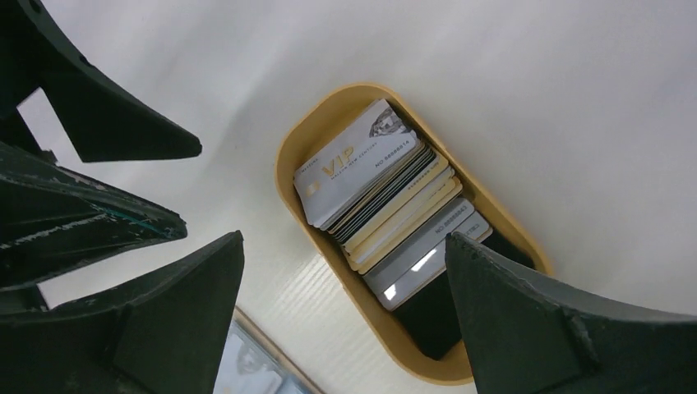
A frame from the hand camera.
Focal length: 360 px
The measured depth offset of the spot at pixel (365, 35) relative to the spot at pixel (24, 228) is thirteen centimetres.
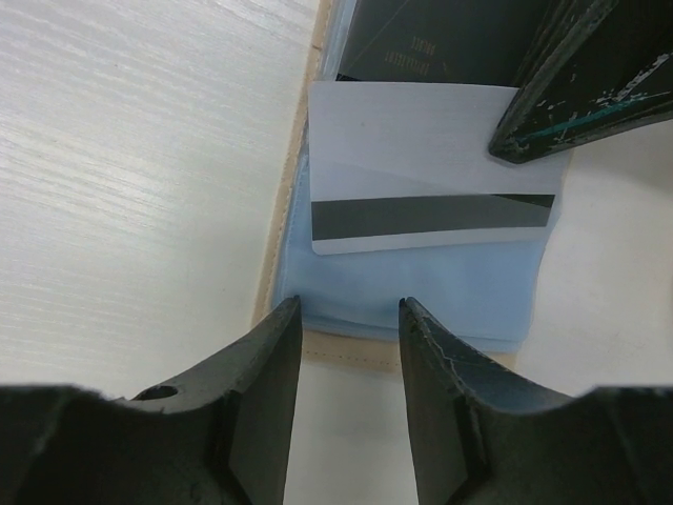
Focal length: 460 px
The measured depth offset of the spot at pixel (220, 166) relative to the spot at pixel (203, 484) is eight centimetres.
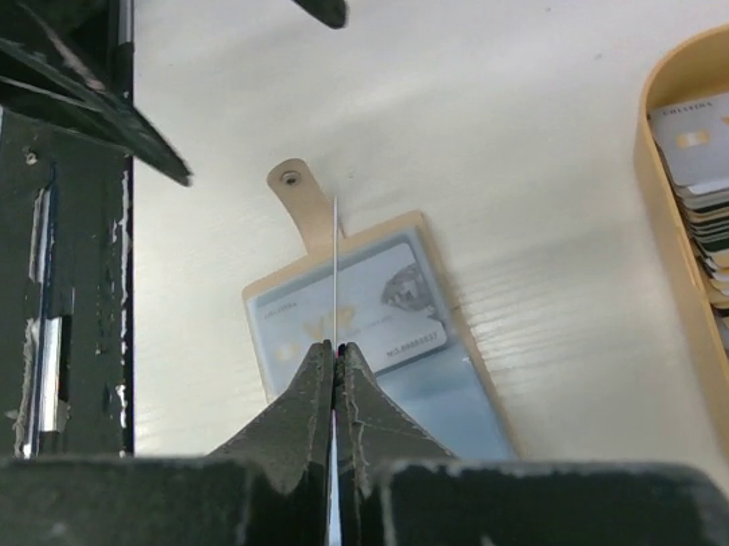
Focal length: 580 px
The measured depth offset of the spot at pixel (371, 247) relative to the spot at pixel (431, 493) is twenty-six centimetres.
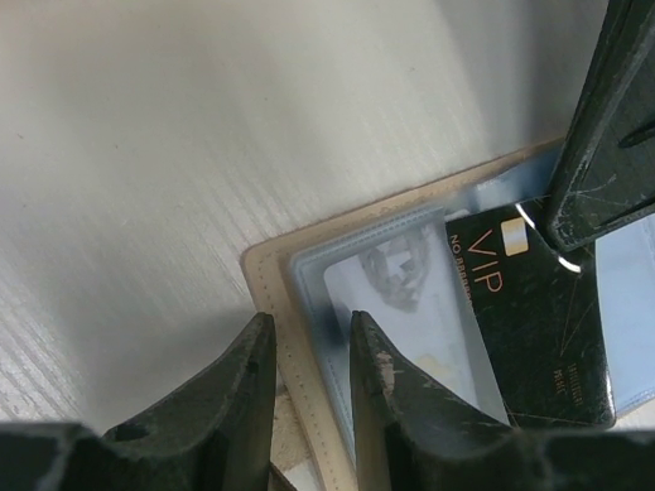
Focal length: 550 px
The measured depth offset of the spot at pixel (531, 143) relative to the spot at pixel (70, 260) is five centimetres.
